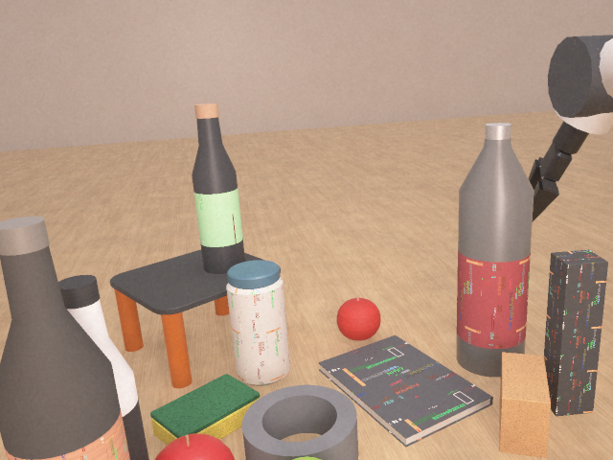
(1) What distance separates the sponge at [205, 410] from the camera, in inches?
Solution: 24
(2) How much distance separates the camera from the bottle at [215, 196], in inches?
Solution: 30
(3) How far away from the viewer does the point at [306, 450] sit, in inches?
Solution: 20
(4) What distance separates the point at [318, 411] from the camera, in inches?
Solution: 24
(5) So is the point at [337, 217] further from the camera than 36 inches, would you say? Answer yes or no.
Solution: Yes.
(6) what is distance of the point at [261, 349] to the camera
Use inches.
Solution: 27
(7) What's the distance to the point at [282, 224] from the camera position, in inches?
Solution: 55
(8) Of the two, the point at [597, 283] and the point at [199, 136], which is closest to the camera?
Solution: point at [597, 283]
